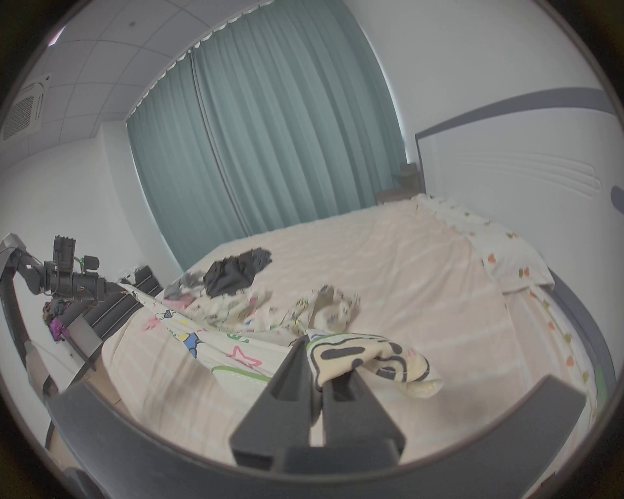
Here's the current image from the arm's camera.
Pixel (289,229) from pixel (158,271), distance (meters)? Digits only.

2.24

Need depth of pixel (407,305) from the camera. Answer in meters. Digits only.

0.31

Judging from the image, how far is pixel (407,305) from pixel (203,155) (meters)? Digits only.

2.14

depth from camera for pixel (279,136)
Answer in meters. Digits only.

1.33

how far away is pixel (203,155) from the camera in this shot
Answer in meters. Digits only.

1.48

